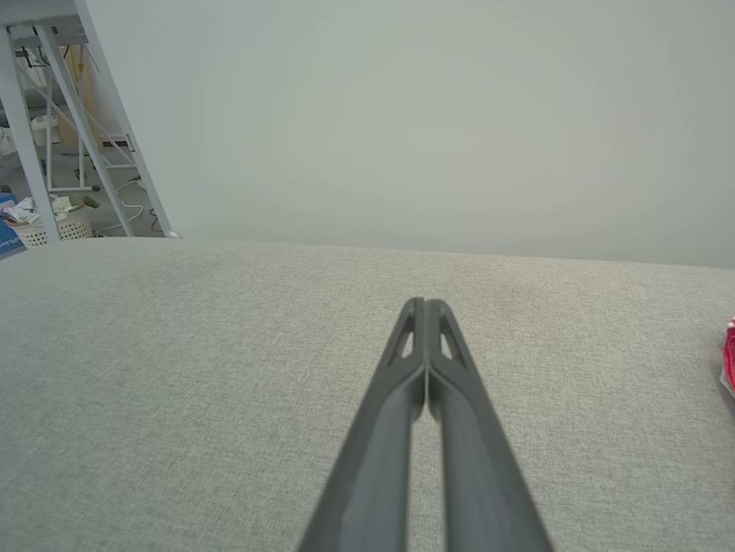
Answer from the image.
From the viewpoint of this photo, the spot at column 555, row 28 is 46 centimeters away.
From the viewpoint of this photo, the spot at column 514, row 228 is 62 centimeters away.
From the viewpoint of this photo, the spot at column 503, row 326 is 32 centimeters away.
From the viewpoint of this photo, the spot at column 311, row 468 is 23 centimeters away.
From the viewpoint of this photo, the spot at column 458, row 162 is 60 centimeters away.
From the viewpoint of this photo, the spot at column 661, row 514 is 18 centimeters away.
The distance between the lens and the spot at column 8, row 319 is 41 centimeters.
